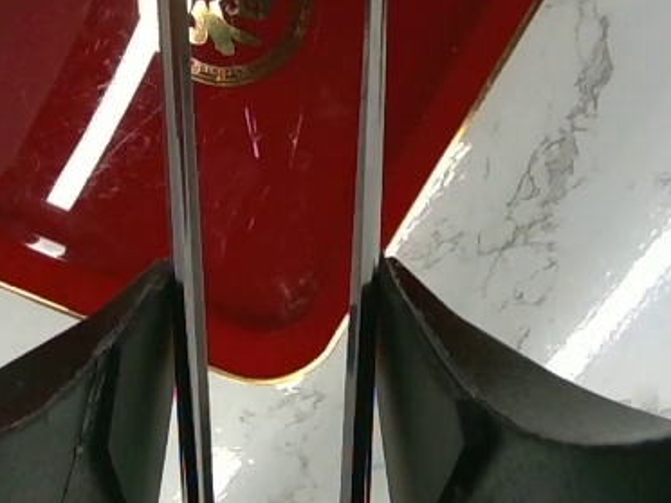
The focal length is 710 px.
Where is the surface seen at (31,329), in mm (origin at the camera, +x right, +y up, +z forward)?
(-119, -30, 272)

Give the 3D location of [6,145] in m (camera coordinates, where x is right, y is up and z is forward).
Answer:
(-0.115, 0.037, 0.236)

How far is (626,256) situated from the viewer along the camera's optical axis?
0.276 m

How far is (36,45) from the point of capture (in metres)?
0.221

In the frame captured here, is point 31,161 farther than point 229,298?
No

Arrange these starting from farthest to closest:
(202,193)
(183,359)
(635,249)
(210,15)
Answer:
(635,249) > (202,193) > (210,15) > (183,359)

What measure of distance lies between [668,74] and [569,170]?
0.045m

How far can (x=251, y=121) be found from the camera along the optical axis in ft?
0.783

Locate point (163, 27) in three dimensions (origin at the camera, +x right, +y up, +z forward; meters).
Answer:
(-0.056, 0.073, 0.222)

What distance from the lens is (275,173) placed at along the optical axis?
24.8 centimetres

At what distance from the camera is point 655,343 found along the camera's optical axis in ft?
0.965

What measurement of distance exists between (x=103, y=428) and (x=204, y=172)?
170mm

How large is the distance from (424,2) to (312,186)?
0.240 ft

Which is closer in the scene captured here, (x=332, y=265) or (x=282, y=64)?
(x=282, y=64)

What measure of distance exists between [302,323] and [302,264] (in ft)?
0.079

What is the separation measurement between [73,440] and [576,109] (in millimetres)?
218

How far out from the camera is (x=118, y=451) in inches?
3.57

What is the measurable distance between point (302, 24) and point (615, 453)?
7.94 inches

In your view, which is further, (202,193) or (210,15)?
(202,193)

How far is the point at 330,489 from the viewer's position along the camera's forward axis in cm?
31.8

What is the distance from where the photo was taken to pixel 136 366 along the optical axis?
10.1cm

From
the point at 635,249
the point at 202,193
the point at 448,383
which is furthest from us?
the point at 635,249

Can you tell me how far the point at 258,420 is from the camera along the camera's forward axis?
299 millimetres
